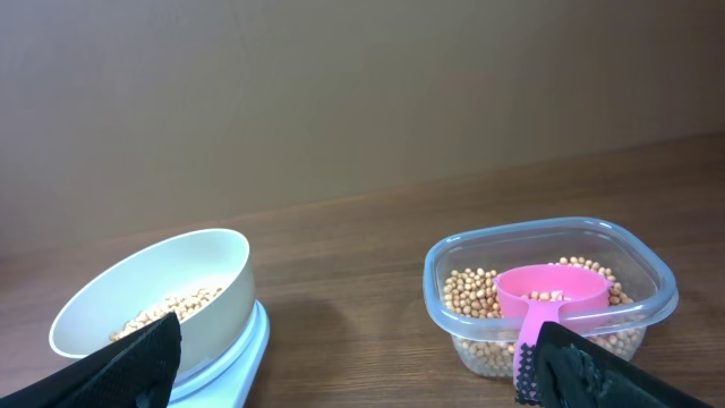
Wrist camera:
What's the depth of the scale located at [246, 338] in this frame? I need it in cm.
Somewhere near 32.8 centimetres.
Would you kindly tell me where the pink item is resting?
In the clear plastic container
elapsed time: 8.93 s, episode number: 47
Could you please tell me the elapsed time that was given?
The elapsed time given is 8.93 s.
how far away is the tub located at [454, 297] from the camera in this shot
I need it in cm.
31.2 centimetres or so.
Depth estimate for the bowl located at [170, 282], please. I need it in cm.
Depth: 39.2 centimetres.
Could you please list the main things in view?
White bowl, light blue base, clear plastic container, pink scoop, small round beige pieces, dark gripper fingers
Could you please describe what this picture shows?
Two dark gripper fingers reach over a brown wood-look table, with one at the handle of a pink scoop in a clear container of small round beige pieces, while a white bowl holding similar pieces sits on a light blue base to the left.
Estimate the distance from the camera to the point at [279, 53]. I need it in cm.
About 55.3 centimetres.
